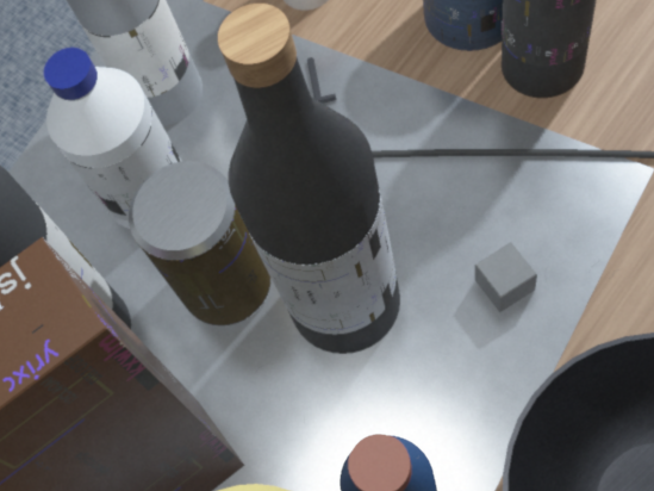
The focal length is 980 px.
The hex key seen at (316, 84) is how far from the camera? No need to be exact. Write numbers in words.
=> seventy-four centimetres
The spot at pixel (91, 472) is how far from the camera? No need to be exact. Write numbers in words.
=> forty-nine centimetres
The spot at pixel (114, 489) is how far from the camera? No need to be exact. Write numbers in words.
=> fifty-two centimetres
The spot at pixel (415, 479) is how far from the camera? No need to be exact. Write numbers in words.
=> forty-nine centimetres
